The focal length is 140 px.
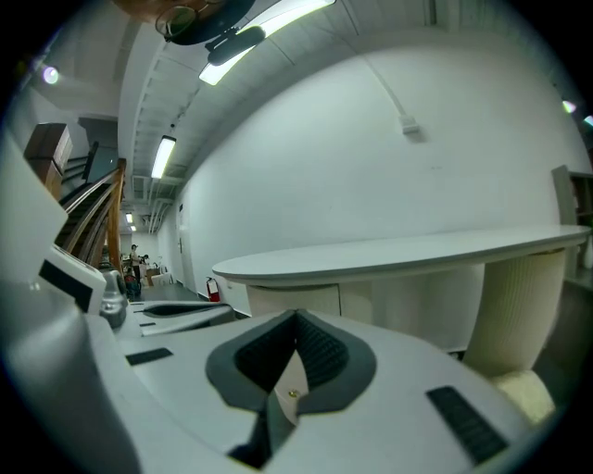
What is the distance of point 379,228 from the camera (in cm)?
64.6

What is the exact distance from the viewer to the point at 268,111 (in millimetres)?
1023

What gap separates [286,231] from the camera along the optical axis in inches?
37.24

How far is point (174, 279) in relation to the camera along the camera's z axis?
318.7cm

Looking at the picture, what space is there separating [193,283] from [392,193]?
304.6 centimetres

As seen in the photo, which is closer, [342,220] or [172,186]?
[342,220]

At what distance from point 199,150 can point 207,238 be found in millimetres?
1640

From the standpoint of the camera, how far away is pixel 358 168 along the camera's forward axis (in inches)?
26.88

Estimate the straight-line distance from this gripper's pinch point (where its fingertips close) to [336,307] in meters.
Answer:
0.189

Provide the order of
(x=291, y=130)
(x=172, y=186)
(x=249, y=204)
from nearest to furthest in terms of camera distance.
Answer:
(x=291, y=130)
(x=249, y=204)
(x=172, y=186)

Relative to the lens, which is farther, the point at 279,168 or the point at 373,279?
the point at 279,168

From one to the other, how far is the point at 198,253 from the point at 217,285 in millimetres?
682

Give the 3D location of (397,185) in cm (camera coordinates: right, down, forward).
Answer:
(49.8, -26.0, 58.4)

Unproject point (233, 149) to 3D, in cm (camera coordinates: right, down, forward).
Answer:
(-69.5, -96.2, 129.2)

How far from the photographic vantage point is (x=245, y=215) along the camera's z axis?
118.3cm

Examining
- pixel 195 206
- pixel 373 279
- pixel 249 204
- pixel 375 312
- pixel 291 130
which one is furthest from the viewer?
pixel 195 206

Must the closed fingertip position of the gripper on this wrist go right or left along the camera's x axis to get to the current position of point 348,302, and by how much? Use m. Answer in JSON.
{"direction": "right", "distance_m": 0.113}

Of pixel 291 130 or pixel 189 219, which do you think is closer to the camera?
pixel 291 130

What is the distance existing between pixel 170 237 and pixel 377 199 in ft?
15.189

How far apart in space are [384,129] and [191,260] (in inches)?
117.06

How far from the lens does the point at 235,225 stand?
1268 mm

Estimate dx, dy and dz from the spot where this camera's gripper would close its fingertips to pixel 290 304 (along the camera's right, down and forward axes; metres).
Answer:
(-0.008, 0.082, 0.162)

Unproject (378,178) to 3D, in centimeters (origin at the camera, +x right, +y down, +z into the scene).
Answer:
(41.7, -31.0, 63.3)

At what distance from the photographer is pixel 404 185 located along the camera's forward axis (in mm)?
568

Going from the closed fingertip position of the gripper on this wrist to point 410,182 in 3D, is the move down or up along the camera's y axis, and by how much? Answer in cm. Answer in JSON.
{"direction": "up", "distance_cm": 32.4}

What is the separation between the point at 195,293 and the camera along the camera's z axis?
2.165 metres

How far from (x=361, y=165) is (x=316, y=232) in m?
0.464
